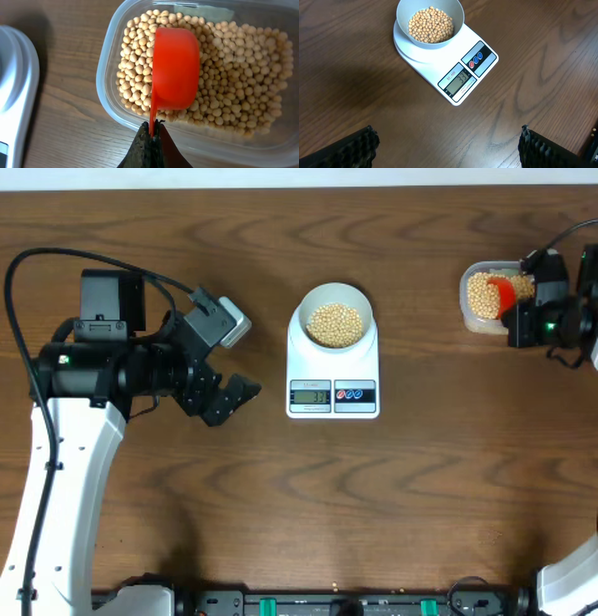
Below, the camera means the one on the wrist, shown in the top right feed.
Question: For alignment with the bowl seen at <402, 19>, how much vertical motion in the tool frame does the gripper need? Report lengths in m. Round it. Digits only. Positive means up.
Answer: +0.06

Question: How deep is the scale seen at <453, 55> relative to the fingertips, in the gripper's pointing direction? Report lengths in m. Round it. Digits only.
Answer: 0.24

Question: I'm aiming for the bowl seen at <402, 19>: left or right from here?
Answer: left

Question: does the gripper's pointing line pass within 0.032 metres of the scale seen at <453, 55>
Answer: yep

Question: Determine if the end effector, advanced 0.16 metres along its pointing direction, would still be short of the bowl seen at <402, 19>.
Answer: yep

